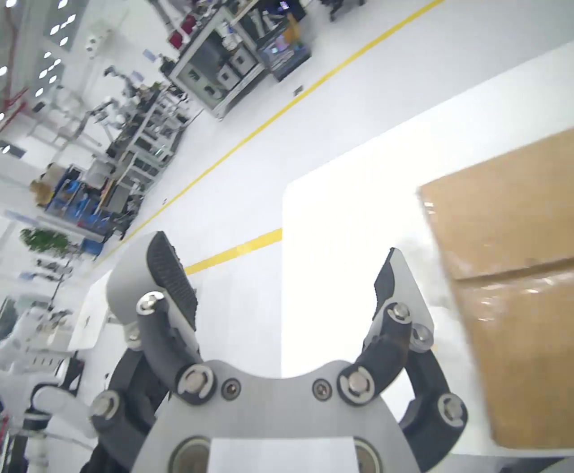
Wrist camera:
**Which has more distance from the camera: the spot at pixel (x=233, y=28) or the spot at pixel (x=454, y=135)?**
spot at pixel (x=233, y=28)

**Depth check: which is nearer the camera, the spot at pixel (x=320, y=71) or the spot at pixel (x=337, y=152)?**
spot at pixel (x=337, y=152)

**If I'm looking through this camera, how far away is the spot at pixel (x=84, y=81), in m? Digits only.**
5.11

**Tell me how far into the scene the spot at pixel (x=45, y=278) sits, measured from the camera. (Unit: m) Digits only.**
5.20

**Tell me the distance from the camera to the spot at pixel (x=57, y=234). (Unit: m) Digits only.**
4.62

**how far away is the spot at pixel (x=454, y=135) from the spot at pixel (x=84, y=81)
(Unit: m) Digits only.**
8.18

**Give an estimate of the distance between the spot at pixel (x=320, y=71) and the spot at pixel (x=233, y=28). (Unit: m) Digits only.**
1.25

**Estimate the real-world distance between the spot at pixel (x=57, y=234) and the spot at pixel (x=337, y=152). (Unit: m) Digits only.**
6.38

